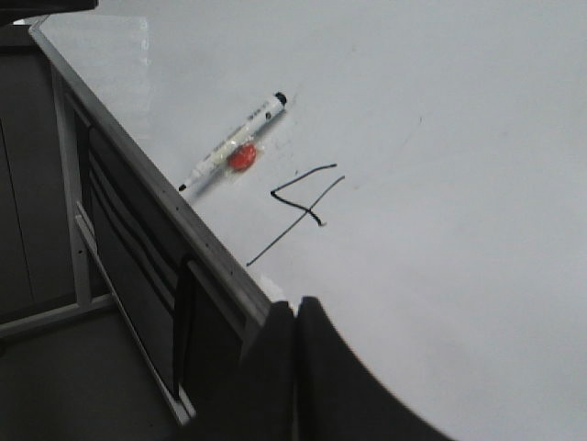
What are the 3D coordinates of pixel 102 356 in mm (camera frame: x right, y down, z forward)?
(-530, 396, 1231)

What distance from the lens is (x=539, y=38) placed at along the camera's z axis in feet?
1.117

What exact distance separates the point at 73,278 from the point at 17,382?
0.289 meters

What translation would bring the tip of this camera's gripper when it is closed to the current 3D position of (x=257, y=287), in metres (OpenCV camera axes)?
(-0.032, 0.028, 0.233)

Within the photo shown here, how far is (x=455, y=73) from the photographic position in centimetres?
36.1

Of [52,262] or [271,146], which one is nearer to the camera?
[271,146]

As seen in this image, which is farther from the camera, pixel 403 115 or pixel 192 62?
pixel 192 62

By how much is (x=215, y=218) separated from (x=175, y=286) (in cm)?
19.9

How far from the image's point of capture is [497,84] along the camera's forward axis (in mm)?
339

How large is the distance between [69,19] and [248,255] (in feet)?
2.118

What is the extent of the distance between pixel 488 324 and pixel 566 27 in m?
0.231

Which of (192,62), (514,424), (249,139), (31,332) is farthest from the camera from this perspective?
(31,332)

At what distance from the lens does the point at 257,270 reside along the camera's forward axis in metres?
0.359

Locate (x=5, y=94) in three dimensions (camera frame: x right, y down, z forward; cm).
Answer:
(-58.0, -23.2, 90.2)

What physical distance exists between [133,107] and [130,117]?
0.58 inches

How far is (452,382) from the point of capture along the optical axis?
26.1 cm

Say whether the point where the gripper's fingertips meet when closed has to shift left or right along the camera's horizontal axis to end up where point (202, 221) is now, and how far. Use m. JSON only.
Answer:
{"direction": "left", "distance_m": 0.088}

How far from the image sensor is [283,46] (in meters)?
0.478

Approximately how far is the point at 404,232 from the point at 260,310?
12.0 cm

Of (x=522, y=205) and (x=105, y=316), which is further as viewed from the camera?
(x=105, y=316)

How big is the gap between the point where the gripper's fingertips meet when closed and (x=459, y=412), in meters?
0.182

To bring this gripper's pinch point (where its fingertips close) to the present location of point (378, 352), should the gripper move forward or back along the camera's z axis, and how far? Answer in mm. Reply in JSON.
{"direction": "forward", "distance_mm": 171}

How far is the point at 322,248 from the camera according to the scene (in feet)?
1.122

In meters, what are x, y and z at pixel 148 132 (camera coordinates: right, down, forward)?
(-0.172, -0.090, 0.521)

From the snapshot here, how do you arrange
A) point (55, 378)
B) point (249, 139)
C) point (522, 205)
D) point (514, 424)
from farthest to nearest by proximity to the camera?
point (55, 378), point (249, 139), point (522, 205), point (514, 424)

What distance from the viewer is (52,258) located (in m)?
1.187

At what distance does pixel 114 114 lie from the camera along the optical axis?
569 millimetres
